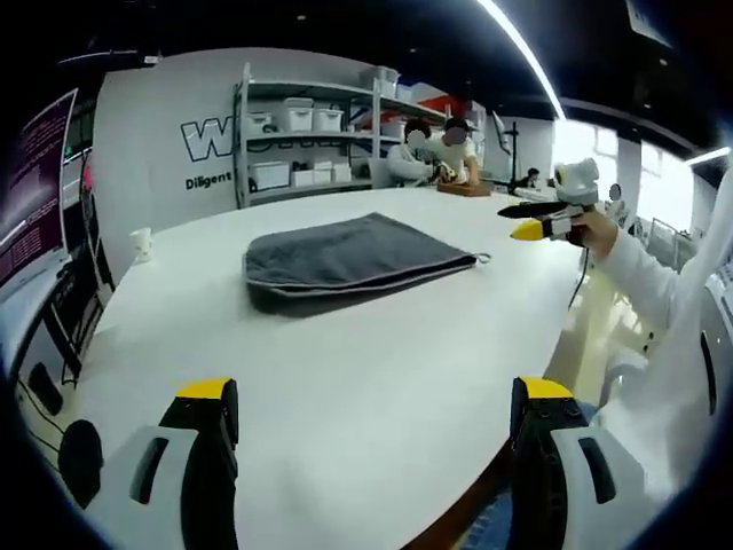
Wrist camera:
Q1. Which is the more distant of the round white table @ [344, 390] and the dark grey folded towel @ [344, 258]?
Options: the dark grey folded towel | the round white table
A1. the dark grey folded towel

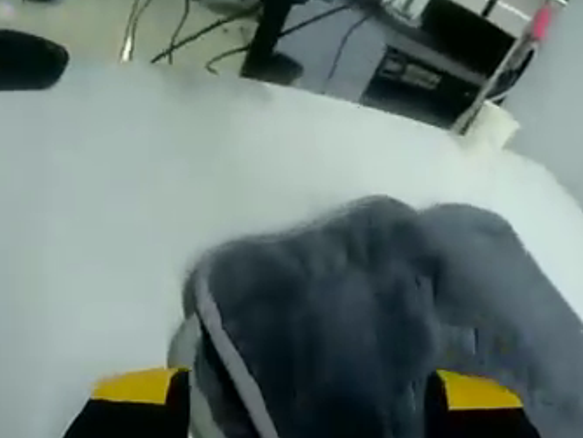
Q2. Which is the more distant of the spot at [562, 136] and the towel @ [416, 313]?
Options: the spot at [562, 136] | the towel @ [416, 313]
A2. the spot at [562, 136]

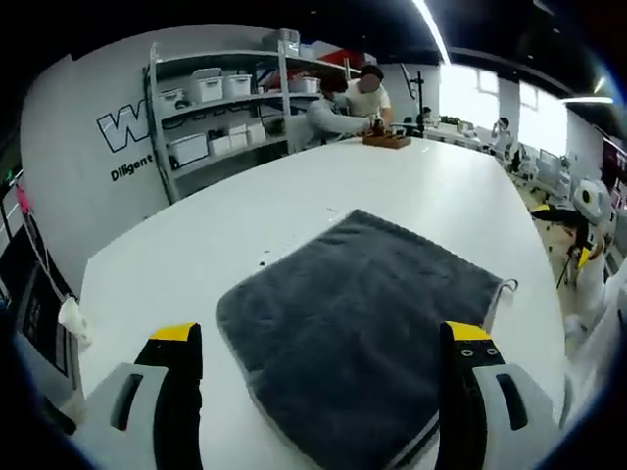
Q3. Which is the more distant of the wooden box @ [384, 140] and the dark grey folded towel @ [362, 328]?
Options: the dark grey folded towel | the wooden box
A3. the wooden box

